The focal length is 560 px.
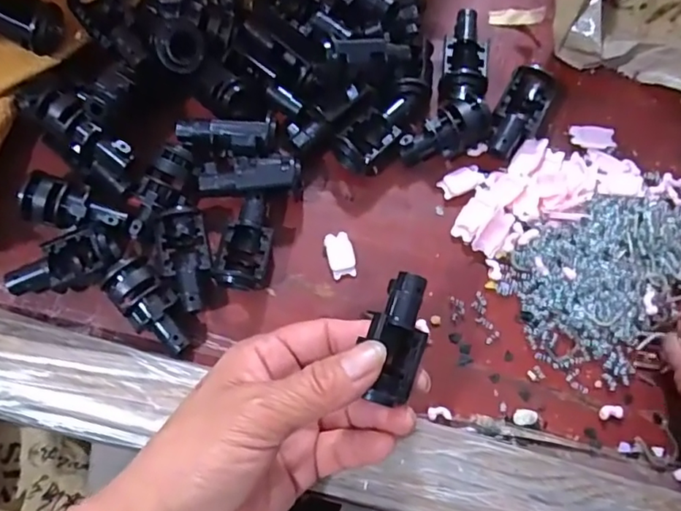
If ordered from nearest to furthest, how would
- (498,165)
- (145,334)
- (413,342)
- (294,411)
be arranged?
(294,411), (413,342), (145,334), (498,165)

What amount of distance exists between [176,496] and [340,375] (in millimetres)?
70

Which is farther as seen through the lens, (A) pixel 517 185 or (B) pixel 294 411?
(A) pixel 517 185

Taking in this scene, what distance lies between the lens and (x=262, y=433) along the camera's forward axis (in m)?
0.196

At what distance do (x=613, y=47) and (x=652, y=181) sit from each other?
0.077 metres

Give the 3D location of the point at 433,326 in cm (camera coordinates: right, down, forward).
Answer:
(4.9, 3.7, 29.6)

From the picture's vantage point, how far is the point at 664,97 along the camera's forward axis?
332 mm

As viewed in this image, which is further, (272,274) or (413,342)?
(272,274)

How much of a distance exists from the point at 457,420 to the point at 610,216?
0.135 meters

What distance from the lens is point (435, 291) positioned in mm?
300

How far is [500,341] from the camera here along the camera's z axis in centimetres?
29.5

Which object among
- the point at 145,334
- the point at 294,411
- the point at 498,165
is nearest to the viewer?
the point at 294,411

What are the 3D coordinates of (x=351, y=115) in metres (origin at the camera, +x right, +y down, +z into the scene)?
(0.006, -0.076, 0.306)

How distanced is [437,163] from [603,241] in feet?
0.320

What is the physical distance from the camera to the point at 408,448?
26.5cm

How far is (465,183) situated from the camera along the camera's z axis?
0.314 meters

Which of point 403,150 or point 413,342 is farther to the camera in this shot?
point 403,150

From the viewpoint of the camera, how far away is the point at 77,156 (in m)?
0.291

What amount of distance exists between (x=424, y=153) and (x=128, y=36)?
16.7 cm

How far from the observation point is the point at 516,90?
1.043 feet

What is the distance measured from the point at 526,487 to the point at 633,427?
6.9 cm

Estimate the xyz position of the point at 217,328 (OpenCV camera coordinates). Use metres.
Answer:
(-0.064, 0.038, 0.294)

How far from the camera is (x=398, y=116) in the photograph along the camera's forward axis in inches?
12.14
